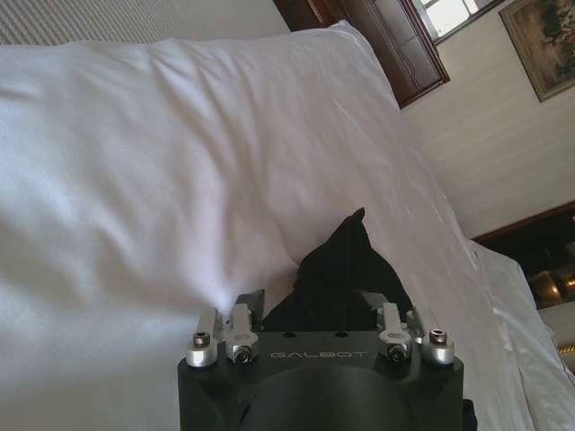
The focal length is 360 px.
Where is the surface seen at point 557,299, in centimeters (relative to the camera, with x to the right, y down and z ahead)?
(164.2, 48.4, 216.9)

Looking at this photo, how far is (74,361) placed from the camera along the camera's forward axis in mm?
136

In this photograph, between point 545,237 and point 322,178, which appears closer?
point 322,178

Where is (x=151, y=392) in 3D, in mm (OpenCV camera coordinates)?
(-61, 76, 155)

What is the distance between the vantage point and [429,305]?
0.541m

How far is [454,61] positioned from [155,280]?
10.805 feet

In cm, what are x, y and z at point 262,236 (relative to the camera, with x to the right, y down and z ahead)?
(-2.0, 1.2, 26.5)

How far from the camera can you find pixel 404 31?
2.475 metres

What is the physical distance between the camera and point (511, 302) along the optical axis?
1245 mm

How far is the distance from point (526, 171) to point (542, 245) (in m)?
0.686

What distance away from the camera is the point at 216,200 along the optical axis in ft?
0.780

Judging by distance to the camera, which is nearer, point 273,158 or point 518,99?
point 273,158

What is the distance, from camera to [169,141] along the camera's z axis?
225 millimetres

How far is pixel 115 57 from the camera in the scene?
0.771 feet

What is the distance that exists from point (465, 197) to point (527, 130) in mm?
732

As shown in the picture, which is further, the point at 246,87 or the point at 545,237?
the point at 545,237

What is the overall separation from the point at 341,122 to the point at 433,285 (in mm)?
321

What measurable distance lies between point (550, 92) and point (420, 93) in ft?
3.588

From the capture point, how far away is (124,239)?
0.579 ft

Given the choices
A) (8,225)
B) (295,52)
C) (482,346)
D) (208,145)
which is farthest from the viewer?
(482,346)

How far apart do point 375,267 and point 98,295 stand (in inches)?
11.23

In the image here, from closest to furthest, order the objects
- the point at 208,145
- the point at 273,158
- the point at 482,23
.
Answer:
the point at 208,145 → the point at 273,158 → the point at 482,23

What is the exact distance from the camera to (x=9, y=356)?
12.2cm
